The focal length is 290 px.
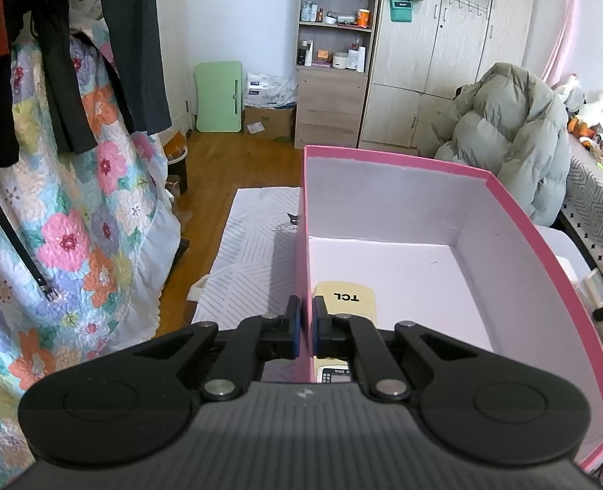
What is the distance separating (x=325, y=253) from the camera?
302mm

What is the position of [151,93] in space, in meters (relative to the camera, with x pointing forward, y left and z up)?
(0.585, 0.372, 0.370)

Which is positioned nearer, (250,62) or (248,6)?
(248,6)

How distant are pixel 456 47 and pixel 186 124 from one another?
204.1cm

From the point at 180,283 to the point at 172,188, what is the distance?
21.08 inches

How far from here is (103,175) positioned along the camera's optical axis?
733 mm

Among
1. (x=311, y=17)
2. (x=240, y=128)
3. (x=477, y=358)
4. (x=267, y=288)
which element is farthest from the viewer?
(x=240, y=128)

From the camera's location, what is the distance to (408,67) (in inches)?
60.06

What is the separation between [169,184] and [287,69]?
1222 millimetres

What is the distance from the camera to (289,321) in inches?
4.14

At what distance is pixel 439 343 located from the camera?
0.076m

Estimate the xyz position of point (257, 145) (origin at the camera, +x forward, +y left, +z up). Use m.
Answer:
(2.013, 0.317, 0.715)

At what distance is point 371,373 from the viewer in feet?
0.209

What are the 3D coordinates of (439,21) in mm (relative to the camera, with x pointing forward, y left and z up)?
(1268, -856, 1377)

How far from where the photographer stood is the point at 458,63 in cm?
145.0

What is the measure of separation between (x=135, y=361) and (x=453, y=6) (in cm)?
210.8

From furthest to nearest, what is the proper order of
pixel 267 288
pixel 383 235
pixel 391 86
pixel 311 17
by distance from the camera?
pixel 391 86
pixel 311 17
pixel 383 235
pixel 267 288

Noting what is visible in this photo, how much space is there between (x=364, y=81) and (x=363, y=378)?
1.944 m

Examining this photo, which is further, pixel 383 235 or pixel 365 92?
pixel 365 92

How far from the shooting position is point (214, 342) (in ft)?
0.279

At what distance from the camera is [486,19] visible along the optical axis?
1.177 metres

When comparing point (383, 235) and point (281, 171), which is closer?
point (383, 235)

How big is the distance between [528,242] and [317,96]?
5.964 feet
